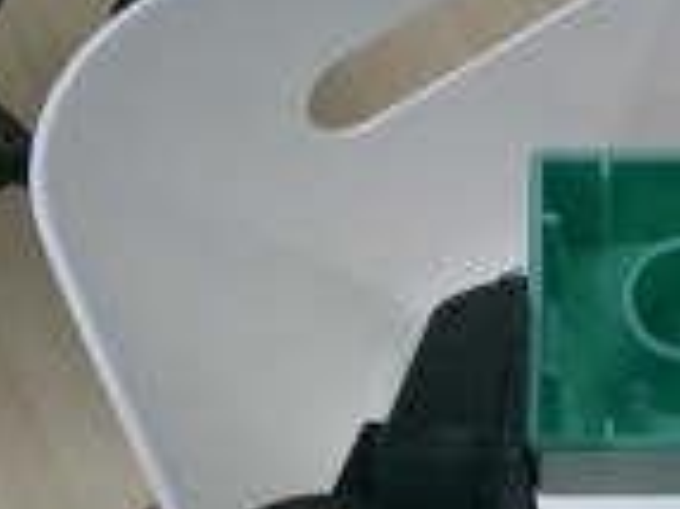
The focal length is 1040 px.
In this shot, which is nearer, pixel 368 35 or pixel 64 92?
pixel 64 92

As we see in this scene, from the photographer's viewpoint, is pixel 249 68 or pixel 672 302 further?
pixel 249 68

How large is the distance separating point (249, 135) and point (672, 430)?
0.145 meters

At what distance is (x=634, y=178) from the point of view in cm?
9.9

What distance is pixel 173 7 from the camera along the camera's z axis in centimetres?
19.2

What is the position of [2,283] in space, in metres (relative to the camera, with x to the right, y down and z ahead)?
(-0.102, 0.009, 0.359)

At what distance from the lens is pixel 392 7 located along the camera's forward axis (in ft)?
0.711

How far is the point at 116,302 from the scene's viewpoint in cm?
18.3

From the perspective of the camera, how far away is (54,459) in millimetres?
327

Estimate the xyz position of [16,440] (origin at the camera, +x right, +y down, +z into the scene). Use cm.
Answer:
(-9.1, 5.5, 33.3)

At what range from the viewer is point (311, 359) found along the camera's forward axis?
275mm

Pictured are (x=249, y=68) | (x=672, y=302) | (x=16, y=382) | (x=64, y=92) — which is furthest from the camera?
(x=16, y=382)

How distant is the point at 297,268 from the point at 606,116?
98 millimetres

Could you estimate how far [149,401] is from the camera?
0.168m

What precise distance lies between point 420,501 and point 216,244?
0.537 ft

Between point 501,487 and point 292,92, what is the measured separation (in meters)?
0.157

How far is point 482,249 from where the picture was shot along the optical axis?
0.300m

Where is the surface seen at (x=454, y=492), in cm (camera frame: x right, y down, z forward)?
(0.8, 1.7, 7.3)

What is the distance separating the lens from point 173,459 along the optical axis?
0.162 meters

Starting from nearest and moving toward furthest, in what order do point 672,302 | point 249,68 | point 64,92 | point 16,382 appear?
point 672,302 < point 64,92 < point 249,68 < point 16,382

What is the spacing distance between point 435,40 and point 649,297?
272 millimetres

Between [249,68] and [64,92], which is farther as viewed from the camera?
[249,68]

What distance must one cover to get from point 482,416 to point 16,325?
0.964 ft
